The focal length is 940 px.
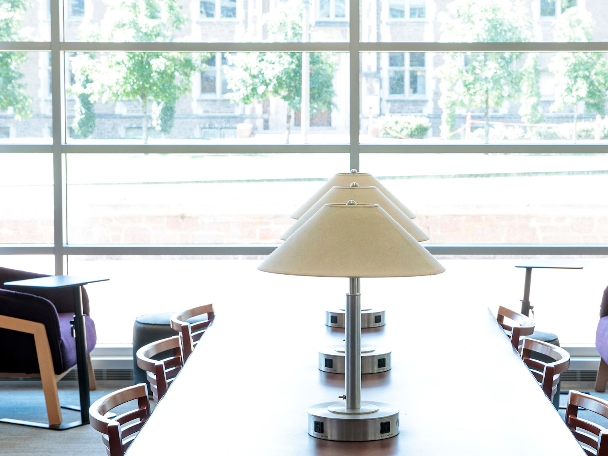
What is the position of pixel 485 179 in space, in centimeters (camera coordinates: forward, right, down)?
(637, 124, -33)

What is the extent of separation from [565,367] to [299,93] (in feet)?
11.3

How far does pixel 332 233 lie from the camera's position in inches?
86.0

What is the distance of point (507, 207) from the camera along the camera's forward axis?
6.37m

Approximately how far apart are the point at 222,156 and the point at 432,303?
2276 mm

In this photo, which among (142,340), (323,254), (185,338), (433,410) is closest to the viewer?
(323,254)

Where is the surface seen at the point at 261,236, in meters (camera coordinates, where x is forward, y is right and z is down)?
(6.46, -0.29, 0.06)

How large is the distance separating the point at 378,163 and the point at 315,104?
0.59 m

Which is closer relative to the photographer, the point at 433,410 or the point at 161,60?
the point at 433,410

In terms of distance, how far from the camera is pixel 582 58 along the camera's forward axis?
6279 millimetres

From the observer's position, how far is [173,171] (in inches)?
254

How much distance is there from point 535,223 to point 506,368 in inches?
130

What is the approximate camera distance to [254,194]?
6458mm

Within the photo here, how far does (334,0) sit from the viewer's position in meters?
6.33

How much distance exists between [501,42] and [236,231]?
221 centimetres

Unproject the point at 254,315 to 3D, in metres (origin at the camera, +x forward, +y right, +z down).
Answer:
(4.42, -0.23, 0.41)

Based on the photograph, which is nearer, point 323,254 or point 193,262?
point 323,254

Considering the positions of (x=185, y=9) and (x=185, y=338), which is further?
(x=185, y=9)

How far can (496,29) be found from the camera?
6.30 m

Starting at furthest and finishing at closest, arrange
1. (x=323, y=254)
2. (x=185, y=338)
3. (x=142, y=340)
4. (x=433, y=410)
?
(x=142, y=340)
(x=185, y=338)
(x=433, y=410)
(x=323, y=254)

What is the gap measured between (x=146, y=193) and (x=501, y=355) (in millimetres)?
3610

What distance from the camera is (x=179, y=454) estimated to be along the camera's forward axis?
2.29m

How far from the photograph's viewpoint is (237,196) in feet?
21.2
